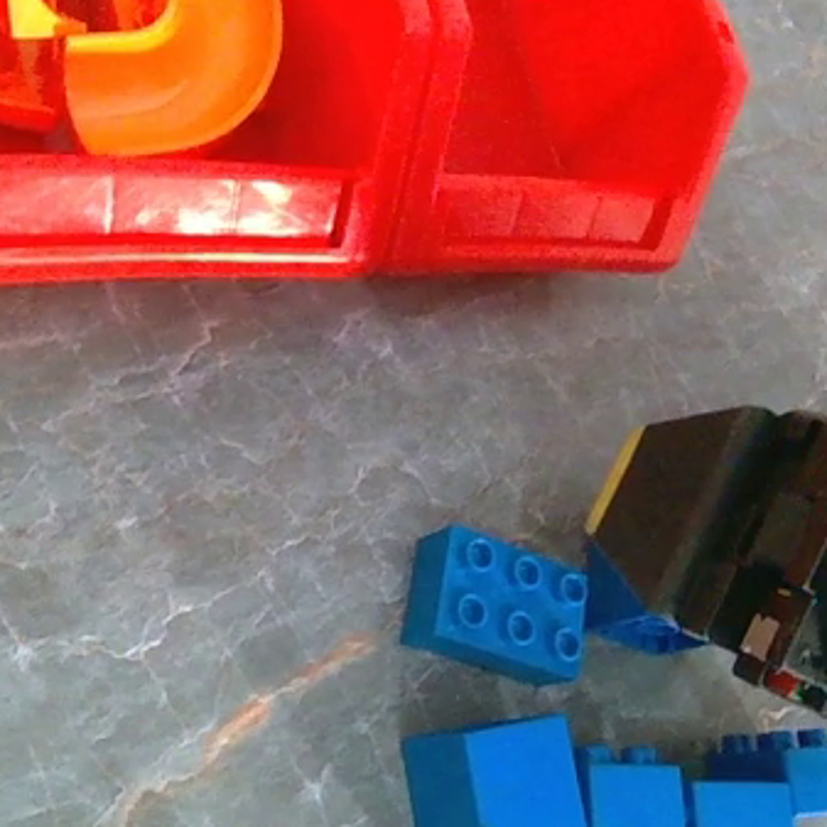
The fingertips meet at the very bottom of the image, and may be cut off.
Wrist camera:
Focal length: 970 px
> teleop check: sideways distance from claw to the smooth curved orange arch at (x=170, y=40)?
Left: 6.2 cm.
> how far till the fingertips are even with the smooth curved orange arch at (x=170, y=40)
Roughly 19.8 cm.
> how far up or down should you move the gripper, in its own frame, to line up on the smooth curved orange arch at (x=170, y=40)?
Up: 6.0 cm.
